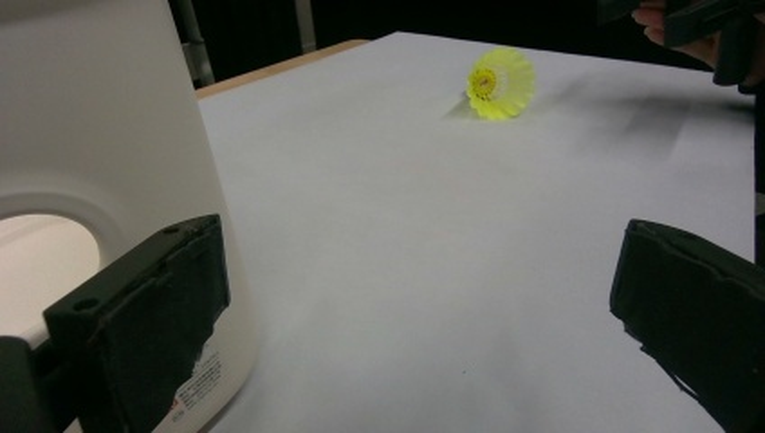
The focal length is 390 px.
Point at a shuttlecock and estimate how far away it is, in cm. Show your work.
Location: (498, 83)
Edges: (500, 47), (500, 119)
Apparent size = 119 - 47 = 72 px
Physical size ≈ 6.7 cm
Depth = focal length × physical size / apparent size = 390 × 6.7 / 72 = 36.3 cm
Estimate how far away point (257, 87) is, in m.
0.464
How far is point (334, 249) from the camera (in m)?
0.227
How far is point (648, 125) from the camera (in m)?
0.363
